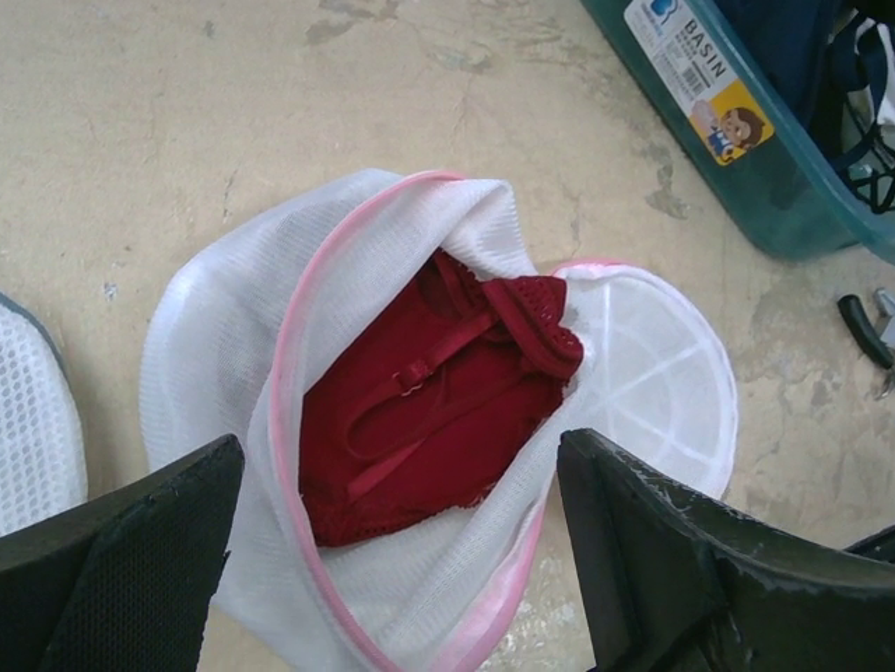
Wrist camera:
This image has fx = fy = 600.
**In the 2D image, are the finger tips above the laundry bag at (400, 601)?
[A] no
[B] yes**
B

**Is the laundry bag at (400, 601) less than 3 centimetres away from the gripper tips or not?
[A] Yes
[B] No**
B

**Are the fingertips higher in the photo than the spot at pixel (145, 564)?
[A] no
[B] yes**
B

